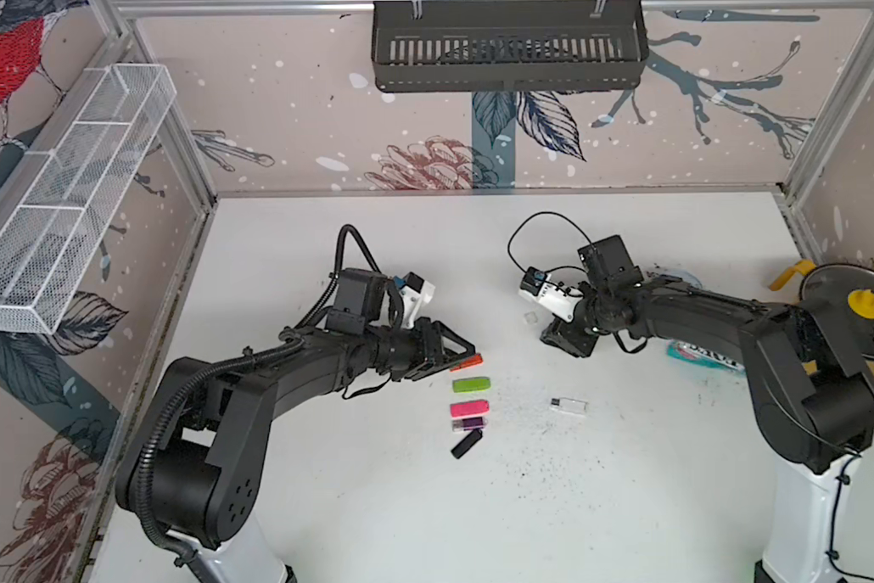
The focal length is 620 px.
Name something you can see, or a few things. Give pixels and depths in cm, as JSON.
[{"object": "pink usb drive", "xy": [457, 409], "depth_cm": 93.3}, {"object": "black usb drive", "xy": [464, 445], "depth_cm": 89.9}, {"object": "black wire basket", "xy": [418, 45], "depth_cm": 96.0}, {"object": "white wire shelf", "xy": [23, 290], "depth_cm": 70.3}]
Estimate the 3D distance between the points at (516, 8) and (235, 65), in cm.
49.1
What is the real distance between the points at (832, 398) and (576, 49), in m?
0.73
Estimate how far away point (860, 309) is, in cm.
88.8
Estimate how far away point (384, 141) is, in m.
1.19
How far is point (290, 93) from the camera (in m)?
1.10
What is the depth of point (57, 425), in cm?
84.3
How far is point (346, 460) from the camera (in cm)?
89.6
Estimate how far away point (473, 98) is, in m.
1.12
